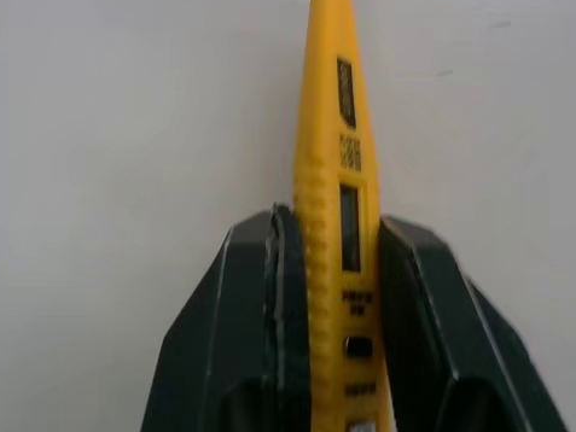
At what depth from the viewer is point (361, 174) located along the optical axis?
0.301 ft

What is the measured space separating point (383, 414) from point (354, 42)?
75mm

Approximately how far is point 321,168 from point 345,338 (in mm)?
31

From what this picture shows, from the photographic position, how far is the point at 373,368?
0.269 feet

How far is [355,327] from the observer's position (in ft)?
0.27

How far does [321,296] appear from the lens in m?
0.08

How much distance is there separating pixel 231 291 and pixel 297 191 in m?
0.03

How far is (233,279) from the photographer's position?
6.7 centimetres

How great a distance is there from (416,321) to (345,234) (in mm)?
25

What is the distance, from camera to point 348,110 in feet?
0.31

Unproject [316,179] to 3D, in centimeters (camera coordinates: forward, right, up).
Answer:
(8.8, 0.5, 0.7)

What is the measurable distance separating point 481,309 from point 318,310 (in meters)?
0.03

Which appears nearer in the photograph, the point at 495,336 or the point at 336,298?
the point at 495,336

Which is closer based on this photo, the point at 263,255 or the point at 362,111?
the point at 263,255

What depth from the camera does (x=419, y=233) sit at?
0.262ft

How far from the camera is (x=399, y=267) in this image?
73 millimetres

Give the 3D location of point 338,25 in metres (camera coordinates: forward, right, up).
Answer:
(0.101, 0.011, 0.040)

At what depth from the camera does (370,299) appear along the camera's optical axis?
0.08 m

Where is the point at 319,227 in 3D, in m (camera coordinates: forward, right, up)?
(0.084, 0.006, -0.002)

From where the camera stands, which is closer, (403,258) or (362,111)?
(403,258)
